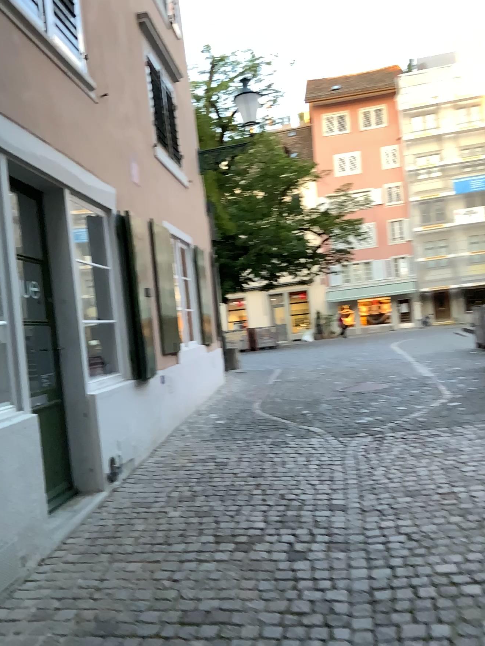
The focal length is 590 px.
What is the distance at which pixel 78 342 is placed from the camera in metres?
4.28

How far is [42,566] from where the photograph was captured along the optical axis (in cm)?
312

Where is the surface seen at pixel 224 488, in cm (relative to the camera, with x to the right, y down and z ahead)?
(-13, 119, 423)

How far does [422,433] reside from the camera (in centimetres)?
485

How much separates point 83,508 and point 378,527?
1.97 m

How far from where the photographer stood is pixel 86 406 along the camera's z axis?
13.9ft

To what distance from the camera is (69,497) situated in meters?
4.15

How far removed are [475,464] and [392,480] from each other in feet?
1.85

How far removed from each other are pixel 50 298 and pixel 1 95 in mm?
1403

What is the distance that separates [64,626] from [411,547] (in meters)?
1.71

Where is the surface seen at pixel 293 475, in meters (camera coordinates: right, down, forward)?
(0.38, 1.14, 4.43)

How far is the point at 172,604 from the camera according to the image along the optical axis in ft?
8.65

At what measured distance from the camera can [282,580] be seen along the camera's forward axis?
2.82 metres

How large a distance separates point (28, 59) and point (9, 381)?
213cm

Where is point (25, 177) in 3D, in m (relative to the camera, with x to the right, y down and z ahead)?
(-1.39, -0.93, 3.78)

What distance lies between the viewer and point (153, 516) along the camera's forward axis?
379cm

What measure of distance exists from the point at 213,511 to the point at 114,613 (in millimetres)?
1255

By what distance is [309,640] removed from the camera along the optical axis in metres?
2.28
